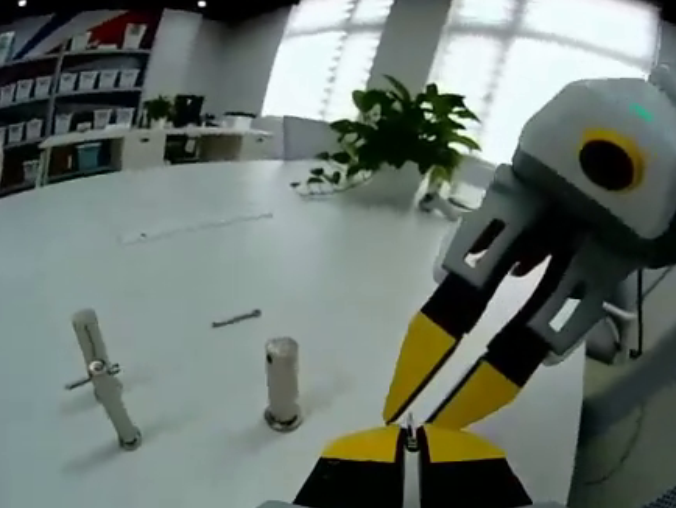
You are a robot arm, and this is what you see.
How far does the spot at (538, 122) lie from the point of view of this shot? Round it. 10 cm
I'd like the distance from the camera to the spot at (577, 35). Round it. 161 cm
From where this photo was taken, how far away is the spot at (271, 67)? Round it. 400 cm
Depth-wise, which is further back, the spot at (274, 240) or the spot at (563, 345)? the spot at (274, 240)
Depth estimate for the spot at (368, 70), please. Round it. 300 cm
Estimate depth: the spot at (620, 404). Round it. 20 cm
